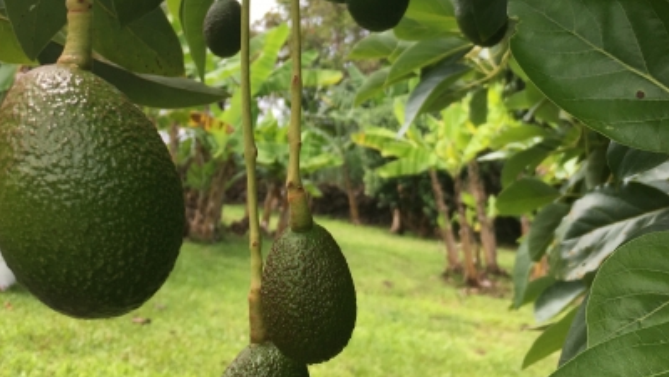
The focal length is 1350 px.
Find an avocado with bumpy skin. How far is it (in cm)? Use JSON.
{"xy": [81, 195], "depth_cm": 55.9}
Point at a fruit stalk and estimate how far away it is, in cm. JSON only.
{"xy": [295, 121], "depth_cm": 62.4}
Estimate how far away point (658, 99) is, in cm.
73.1
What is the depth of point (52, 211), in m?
0.56
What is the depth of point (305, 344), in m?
0.65
